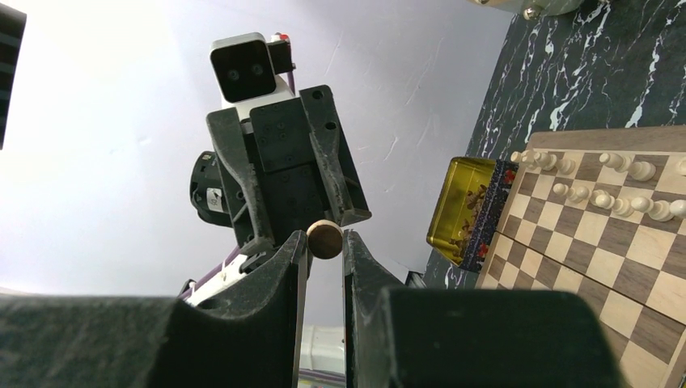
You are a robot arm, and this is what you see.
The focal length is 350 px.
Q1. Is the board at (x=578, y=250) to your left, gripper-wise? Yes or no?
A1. no

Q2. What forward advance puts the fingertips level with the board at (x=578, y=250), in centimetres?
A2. 9.4 cm

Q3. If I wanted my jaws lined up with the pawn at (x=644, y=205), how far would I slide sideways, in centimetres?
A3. 23.5 cm to the right

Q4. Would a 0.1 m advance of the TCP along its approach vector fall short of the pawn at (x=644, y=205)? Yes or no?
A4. no

